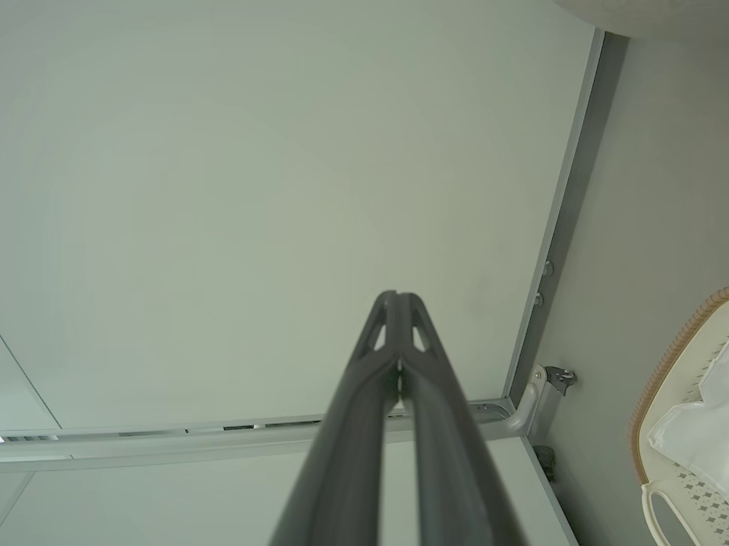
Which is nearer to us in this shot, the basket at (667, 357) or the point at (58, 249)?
The basket at (667, 357), by the look of it.

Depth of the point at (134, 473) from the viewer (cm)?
Looks like 80.4 centimetres.

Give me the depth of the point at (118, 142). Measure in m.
Its depth is about 0.622 metres.

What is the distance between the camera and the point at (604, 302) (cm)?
The point at (604, 302) sits about 68.4 centimetres away.

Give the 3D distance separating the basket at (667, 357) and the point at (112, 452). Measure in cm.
105.2 centimetres

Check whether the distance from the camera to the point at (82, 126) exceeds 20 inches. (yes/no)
Yes.

